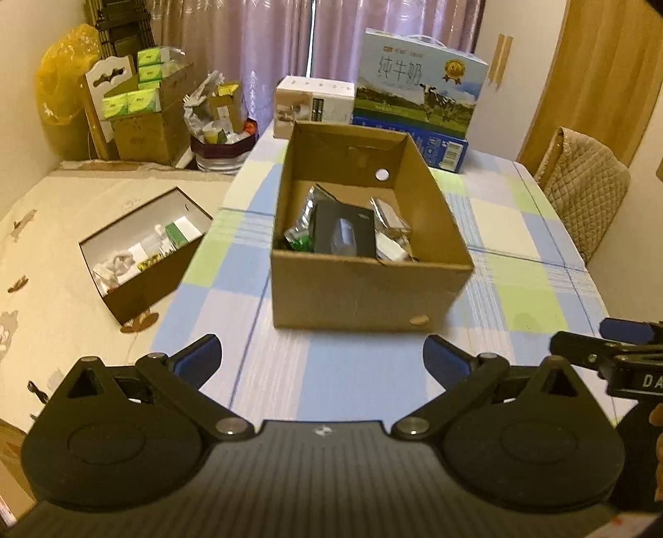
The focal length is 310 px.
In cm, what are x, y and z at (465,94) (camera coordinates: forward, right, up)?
(54.9, 31.0, 36.3)

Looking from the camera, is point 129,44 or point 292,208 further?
point 129,44

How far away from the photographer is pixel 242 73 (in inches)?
58.62

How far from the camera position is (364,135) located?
51.4cm

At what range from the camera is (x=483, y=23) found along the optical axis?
1006mm

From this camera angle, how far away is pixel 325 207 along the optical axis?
1.238 feet

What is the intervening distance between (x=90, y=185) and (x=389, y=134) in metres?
1.183

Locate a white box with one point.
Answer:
(314, 105)

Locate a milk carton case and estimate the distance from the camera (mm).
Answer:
(419, 97), 577 mm

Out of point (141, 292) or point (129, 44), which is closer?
point (141, 292)

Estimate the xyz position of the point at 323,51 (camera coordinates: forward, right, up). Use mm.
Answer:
(1358, 4, 1107)

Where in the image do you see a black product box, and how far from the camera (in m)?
[343, 231], 0.367 m

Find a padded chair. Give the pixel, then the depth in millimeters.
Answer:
(580, 182), 725 millimeters

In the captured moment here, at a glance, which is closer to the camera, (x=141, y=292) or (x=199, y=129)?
(x=141, y=292)

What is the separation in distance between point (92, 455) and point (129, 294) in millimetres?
671

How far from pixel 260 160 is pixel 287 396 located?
49.7 centimetres

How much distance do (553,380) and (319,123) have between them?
520mm

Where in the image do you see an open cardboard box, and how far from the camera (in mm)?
(356, 294), 318 mm

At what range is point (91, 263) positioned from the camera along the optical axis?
0.661 meters

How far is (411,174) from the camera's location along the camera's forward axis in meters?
0.502

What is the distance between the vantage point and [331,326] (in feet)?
1.198

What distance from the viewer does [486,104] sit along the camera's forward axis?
1.059 m

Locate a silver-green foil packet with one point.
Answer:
(304, 219)
